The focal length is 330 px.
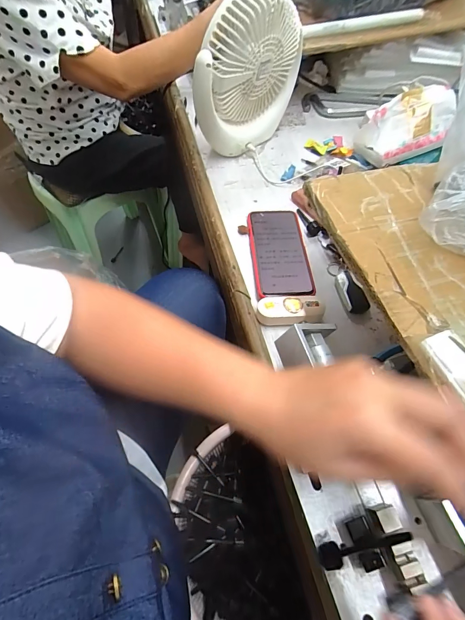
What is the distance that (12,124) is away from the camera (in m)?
0.743

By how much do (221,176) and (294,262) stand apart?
0.216 m

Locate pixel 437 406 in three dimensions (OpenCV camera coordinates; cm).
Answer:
(12.0, 5.7, 19.4)

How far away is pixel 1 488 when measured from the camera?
17.2 centimetres

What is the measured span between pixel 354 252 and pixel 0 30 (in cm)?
66.1

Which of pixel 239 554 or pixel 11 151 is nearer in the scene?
pixel 239 554

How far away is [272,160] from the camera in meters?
0.596

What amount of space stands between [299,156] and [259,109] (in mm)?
104

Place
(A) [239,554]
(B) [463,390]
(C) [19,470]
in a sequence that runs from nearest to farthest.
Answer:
(C) [19,470] → (B) [463,390] → (A) [239,554]

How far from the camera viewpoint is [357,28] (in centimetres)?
58.9

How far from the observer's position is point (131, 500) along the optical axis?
0.736 feet

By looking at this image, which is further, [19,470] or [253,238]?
[253,238]

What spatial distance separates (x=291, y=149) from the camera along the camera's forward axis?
602mm

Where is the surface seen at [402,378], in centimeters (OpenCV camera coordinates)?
(10.6, 4.2, 20.6)

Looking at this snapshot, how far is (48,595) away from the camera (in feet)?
0.515

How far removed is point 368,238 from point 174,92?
0.573 metres

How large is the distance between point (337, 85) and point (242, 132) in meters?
0.299

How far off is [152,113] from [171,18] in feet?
0.710

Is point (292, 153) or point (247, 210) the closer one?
point (247, 210)

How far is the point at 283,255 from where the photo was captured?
1.528 feet

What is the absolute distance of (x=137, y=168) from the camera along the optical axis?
2.688 feet

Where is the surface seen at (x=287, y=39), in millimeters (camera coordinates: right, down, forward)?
(81, -400, 489)

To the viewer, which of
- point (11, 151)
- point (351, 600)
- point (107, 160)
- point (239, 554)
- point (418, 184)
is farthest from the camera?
point (11, 151)
